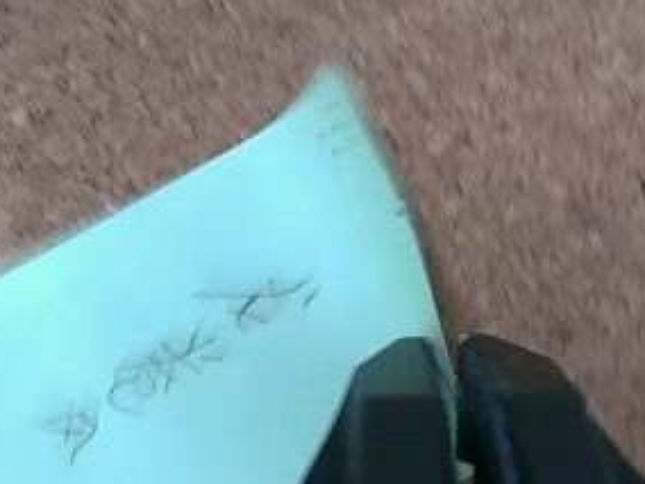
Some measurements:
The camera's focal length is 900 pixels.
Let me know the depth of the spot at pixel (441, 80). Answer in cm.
Roughly 12 cm.
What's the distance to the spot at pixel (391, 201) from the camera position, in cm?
I'd say 11 cm.
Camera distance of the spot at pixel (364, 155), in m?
Its depth is about 0.12 m.
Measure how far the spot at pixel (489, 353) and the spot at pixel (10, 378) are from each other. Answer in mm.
roughly 58 mm
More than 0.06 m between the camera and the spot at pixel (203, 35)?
Yep.
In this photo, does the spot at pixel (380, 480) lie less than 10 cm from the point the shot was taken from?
Yep.
